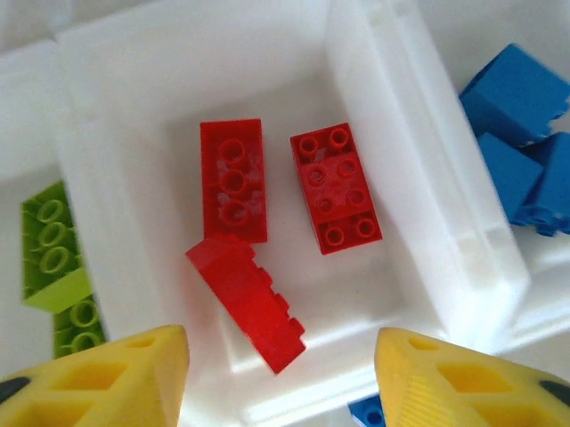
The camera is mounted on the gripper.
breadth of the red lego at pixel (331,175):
3.2 centimeters
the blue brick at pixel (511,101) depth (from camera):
16.7 centimeters
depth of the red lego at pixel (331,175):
17.9 centimeters
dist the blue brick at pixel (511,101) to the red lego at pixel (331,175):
9.3 centimeters
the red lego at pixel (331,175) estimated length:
6.2 centimeters
